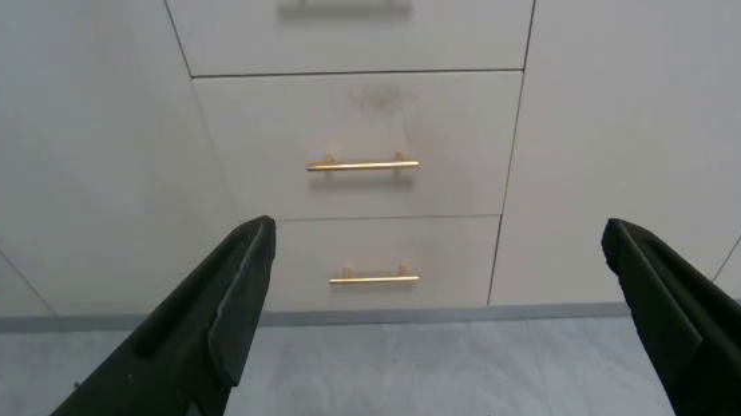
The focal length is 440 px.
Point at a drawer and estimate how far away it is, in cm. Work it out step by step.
Position in the image: (360, 118)
Opposite edges: (217, 149), (511, 142)
Size in the image = sqrt((511 - 217)^2 + (149 - 142)^2) = 294 px
True size ≈ 42.0 cm
Depth = focal length * true size / size in the image = 440 * 42.0 / 294 = 62.9 cm
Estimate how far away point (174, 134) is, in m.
0.598
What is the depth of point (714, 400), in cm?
7.8
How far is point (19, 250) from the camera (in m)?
0.760
